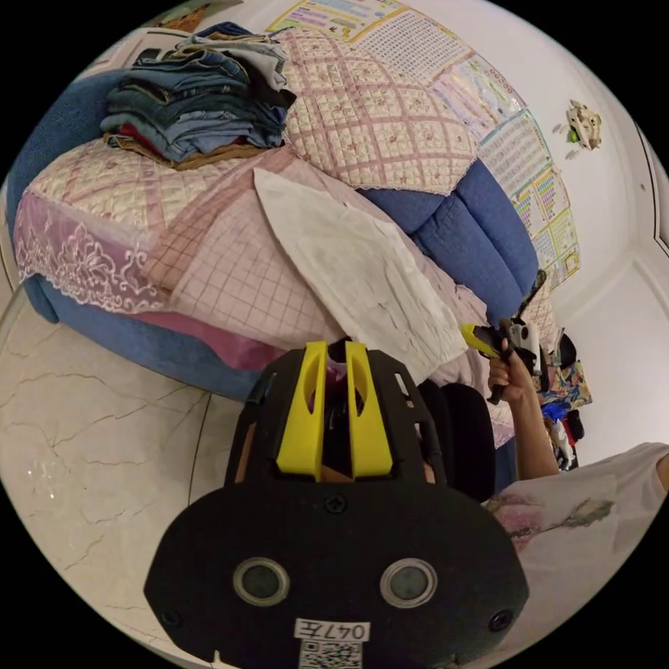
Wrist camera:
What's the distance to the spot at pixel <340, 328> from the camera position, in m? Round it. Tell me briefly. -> From the viewpoint of this photo, the spot at pixel <340, 328> is 0.40 m away.
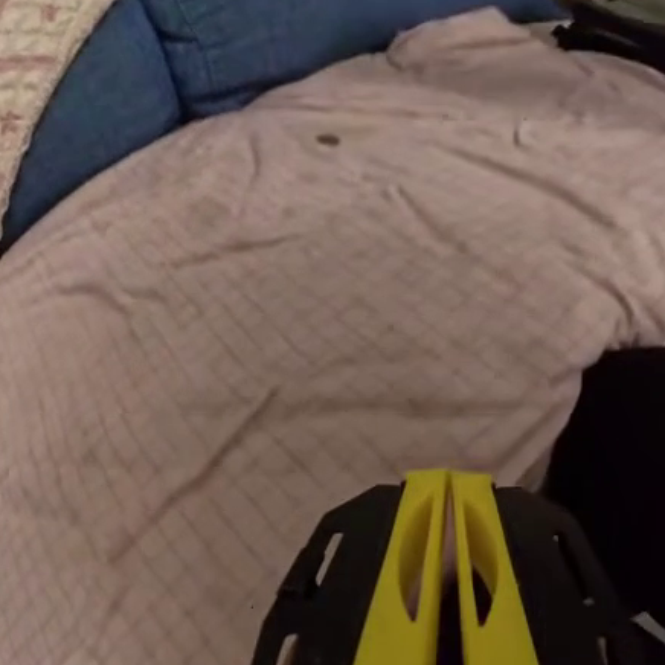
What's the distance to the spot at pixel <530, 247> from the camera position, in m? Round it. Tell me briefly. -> From the viewpoint of this photo, the spot at pixel <530, 247> is 0.46 m away.
